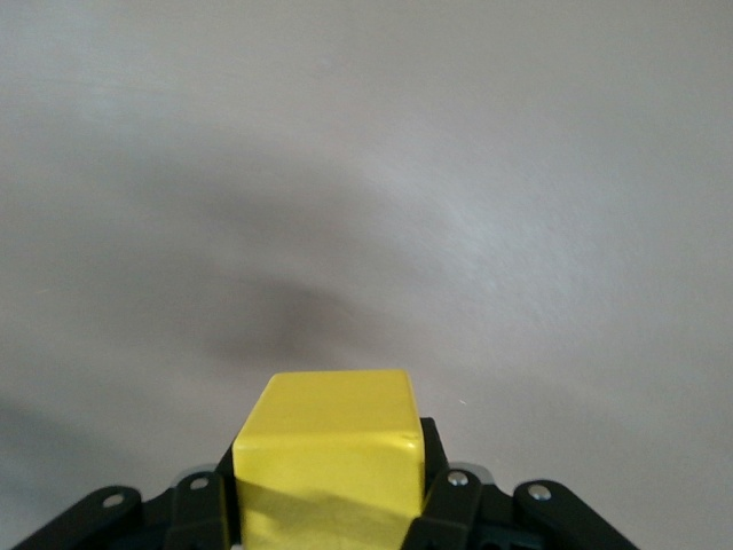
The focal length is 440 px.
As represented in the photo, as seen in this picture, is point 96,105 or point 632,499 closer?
point 96,105

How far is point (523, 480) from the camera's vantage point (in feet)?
0.982

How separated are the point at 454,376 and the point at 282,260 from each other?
0.134 m

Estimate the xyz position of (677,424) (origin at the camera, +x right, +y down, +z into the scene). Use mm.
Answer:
(204, 98, 290)

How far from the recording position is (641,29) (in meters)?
0.257

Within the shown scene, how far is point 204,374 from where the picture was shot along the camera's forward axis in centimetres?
29.3

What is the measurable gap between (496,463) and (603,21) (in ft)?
0.928

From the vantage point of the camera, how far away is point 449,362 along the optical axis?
0.288 meters

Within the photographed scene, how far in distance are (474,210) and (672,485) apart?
230mm

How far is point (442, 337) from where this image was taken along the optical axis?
28.6 cm

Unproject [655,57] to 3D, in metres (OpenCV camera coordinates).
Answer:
(0.169, -0.129, 0.259)

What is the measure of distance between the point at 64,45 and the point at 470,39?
0.803 ft

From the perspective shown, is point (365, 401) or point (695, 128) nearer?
point (365, 401)

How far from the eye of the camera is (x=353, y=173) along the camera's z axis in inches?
10.77

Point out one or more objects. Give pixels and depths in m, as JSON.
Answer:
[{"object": "block", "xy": [325, 453], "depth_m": 0.117}]

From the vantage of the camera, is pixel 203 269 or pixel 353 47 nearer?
pixel 353 47

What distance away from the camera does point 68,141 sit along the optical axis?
0.275 metres

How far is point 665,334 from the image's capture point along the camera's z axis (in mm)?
282
